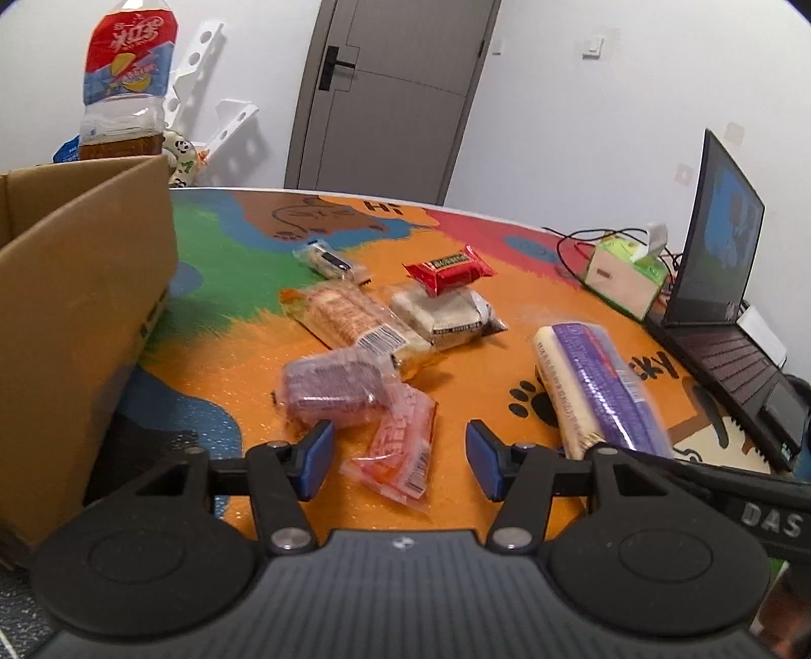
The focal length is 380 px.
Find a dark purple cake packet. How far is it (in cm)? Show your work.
Location: (332, 388)
Opposite edges: (277, 400), (398, 378)
Size in the image = sqrt((398 - 277)**2 + (400 - 378)**2) = 123 px
Physical size ~ 5.7 cm
Depth = focal length * physical size / size in the image = 380 * 5.7 / 123 = 17.6 cm
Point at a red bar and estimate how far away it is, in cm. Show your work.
Location: (449, 269)
Opposite edges: (445, 256), (454, 287)
Size in the image = sqrt((454 - 445)**2 + (287 - 256)**2) = 32 px
Physical size ~ 2.2 cm
Depth = focal length * physical size / size in the image = 380 * 2.2 / 32 = 26.1 cm
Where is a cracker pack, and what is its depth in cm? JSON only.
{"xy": [350, 317], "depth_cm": 21.7}
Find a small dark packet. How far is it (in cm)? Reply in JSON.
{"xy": [327, 260], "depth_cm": 28.6}
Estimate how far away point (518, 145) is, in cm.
138.6
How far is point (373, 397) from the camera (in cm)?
16.5
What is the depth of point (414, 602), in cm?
4.5
